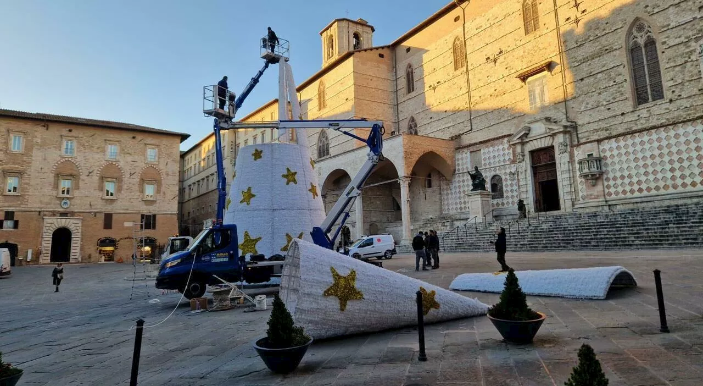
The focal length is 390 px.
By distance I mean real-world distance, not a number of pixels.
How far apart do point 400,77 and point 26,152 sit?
1160 inches

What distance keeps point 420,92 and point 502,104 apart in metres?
7.66

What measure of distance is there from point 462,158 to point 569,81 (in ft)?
24.8

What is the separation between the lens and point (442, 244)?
22.0 metres

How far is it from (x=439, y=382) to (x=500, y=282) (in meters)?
4.96

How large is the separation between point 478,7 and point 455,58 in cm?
349

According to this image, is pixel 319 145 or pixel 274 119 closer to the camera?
pixel 319 145

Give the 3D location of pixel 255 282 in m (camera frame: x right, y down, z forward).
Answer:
(-2.55, 2.38, 10.34)

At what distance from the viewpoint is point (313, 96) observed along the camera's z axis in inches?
1454

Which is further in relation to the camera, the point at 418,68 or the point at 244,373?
the point at 418,68

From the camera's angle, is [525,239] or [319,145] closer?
[525,239]

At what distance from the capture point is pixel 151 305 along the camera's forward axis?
9.73 metres

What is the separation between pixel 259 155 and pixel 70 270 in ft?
69.1

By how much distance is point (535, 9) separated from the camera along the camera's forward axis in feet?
75.1

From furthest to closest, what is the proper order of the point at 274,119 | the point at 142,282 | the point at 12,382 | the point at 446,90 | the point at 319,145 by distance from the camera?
the point at 274,119 > the point at 319,145 > the point at 446,90 > the point at 142,282 > the point at 12,382

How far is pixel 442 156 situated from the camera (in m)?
25.9

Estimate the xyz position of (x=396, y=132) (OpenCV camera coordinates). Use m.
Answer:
(3.72, -5.00, 32.50)

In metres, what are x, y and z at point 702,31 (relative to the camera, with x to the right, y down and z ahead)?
(14.73, -6.78, 16.38)

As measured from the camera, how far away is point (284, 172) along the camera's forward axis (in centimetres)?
1203

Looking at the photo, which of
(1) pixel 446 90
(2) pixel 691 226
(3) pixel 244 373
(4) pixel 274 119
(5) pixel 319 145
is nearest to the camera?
(3) pixel 244 373

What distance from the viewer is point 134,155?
110ft

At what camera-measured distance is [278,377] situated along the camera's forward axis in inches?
147

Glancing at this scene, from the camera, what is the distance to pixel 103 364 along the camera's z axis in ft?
15.7
